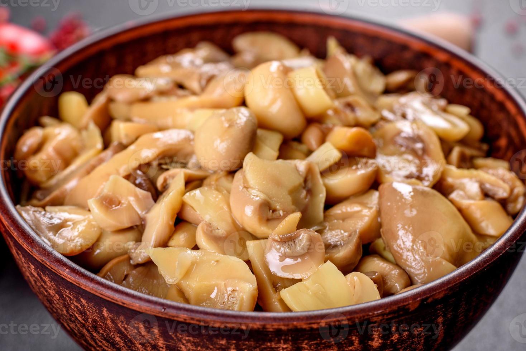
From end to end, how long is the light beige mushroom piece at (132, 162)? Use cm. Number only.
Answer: 5.0
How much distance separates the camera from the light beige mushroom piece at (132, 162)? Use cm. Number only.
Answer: 28.7
